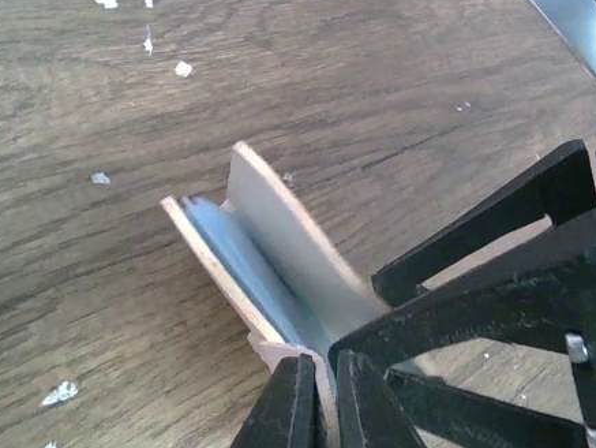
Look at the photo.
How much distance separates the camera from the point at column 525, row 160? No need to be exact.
about 0.30 m
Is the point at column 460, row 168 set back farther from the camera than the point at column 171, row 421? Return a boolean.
true
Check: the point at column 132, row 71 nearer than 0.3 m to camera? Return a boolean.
true
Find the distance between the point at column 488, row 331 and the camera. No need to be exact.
about 0.11 m
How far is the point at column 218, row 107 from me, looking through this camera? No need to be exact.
about 0.23 m
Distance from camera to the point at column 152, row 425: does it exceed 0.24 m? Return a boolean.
false
